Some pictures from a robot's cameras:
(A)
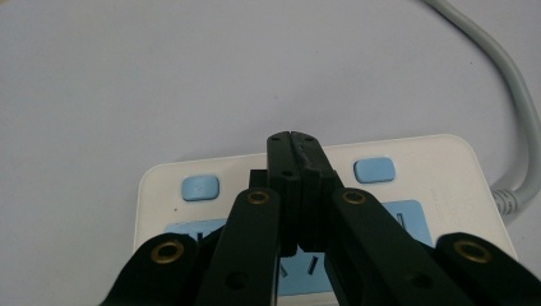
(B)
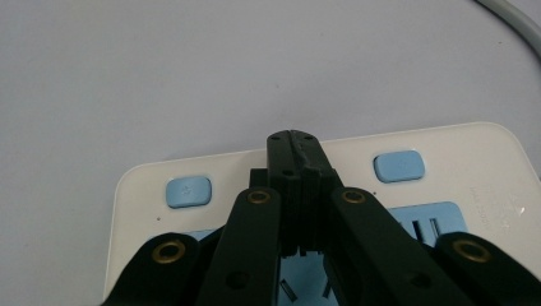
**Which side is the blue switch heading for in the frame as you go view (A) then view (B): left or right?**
right

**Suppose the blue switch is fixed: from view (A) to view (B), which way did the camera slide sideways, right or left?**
left

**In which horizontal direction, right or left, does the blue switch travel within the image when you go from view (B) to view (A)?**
left

